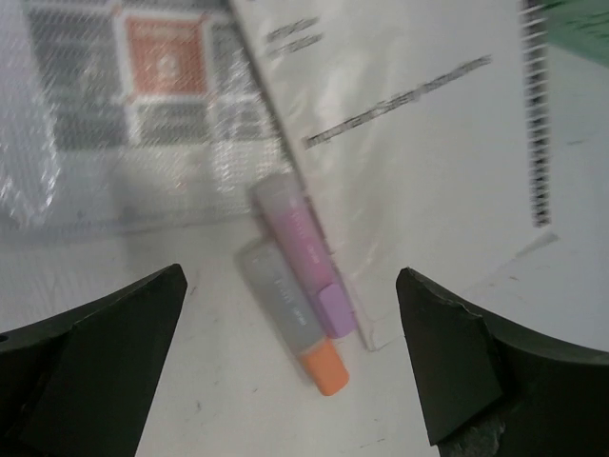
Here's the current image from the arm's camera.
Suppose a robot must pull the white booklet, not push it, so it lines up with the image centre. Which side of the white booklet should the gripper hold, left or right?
Left
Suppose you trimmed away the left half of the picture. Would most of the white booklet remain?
Yes
